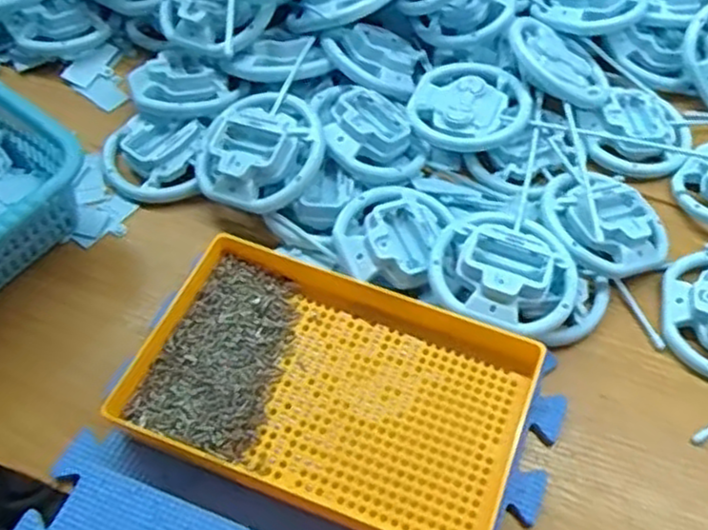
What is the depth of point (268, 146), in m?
0.547
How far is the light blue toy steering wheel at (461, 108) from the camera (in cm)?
62.3
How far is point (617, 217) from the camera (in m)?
0.549
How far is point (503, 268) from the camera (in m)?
0.498
